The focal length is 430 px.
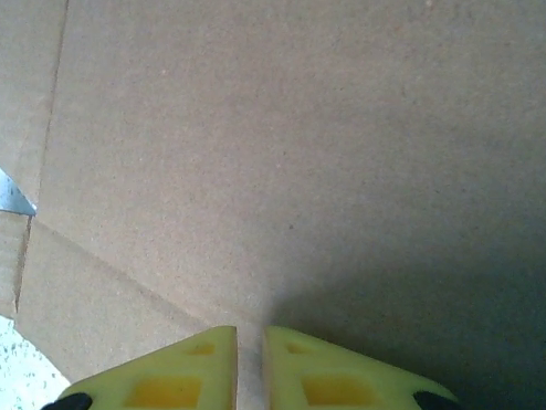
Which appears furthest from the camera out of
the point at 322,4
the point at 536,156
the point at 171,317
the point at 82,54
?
the point at 82,54

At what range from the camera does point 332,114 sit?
0.305ft

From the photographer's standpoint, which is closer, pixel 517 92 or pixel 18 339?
pixel 517 92

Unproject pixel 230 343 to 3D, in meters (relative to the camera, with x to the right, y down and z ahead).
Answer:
(-0.008, 0.026, 0.082)

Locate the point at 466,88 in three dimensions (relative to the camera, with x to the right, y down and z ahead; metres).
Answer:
(0.035, -0.021, 0.079)

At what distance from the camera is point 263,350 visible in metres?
0.092

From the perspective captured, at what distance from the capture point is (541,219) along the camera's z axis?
0.073 m

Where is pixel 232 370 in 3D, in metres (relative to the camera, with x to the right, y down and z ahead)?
(-0.007, 0.029, 0.077)

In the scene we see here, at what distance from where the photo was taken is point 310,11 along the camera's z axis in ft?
0.316

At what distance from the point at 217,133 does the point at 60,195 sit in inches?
3.09

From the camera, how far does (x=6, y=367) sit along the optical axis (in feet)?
0.584

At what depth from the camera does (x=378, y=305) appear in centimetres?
8.7

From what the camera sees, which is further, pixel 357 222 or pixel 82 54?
pixel 82 54

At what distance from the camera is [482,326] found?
3.07 inches

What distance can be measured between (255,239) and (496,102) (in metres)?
0.057

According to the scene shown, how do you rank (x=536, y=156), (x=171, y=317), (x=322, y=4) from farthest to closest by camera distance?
(x=171, y=317), (x=322, y=4), (x=536, y=156)

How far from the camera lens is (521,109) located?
74 millimetres

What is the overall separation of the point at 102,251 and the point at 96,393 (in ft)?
0.271

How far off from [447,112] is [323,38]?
1.24 inches

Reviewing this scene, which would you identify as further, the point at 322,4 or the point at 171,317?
the point at 171,317

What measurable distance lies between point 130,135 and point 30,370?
107mm

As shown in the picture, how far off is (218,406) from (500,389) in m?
0.049

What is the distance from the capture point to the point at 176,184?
11.9cm
